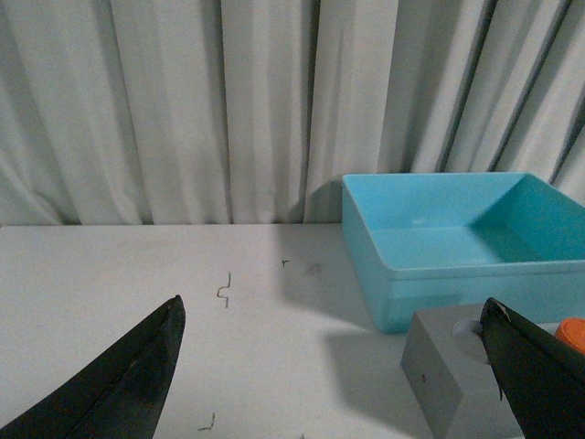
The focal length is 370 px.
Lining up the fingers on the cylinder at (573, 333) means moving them 242 mm to the right and 175 mm down.
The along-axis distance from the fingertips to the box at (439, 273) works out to 212 mm.
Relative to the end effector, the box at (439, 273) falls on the right.
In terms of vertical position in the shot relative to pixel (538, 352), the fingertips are further up.
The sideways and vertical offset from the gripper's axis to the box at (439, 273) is 138 mm to the right and 154 mm down.
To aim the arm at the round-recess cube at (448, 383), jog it 116 mm to the right and 185 mm down.
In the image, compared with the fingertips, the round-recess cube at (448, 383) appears lower.
